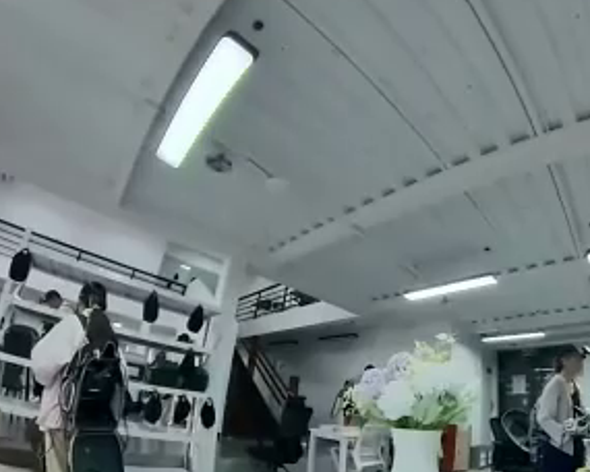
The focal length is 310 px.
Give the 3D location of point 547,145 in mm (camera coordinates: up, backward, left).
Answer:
(747, -1751, -1655)

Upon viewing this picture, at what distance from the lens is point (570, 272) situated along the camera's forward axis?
295.1 cm

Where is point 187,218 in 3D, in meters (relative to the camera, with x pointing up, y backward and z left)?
(0.231, -3.921, 1.270)

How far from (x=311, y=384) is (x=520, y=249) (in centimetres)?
424.0

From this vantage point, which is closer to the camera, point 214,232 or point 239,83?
point 239,83

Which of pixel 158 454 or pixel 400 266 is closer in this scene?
pixel 158 454

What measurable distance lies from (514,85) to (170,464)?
14.874 feet

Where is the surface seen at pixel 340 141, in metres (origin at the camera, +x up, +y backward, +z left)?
(0.732, -2.472, -0.324)

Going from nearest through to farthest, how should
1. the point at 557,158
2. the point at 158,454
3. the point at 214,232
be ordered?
1. the point at 557,158
2. the point at 158,454
3. the point at 214,232

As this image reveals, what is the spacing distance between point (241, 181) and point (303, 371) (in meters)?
3.877

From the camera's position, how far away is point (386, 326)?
4959mm

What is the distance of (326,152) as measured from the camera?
2597 millimetres

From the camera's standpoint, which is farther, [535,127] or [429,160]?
[429,160]

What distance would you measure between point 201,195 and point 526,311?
511.1 centimetres

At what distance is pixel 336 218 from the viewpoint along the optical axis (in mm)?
3336

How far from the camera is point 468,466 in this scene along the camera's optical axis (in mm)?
3605

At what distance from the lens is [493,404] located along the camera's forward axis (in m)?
3.814

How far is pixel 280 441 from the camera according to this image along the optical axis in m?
3.243

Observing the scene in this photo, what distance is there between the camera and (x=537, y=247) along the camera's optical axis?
2.820 meters

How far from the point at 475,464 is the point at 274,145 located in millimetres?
5424

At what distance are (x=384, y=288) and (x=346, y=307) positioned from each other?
654 mm

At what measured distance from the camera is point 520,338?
398.1 cm

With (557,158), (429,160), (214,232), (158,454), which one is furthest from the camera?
(214,232)
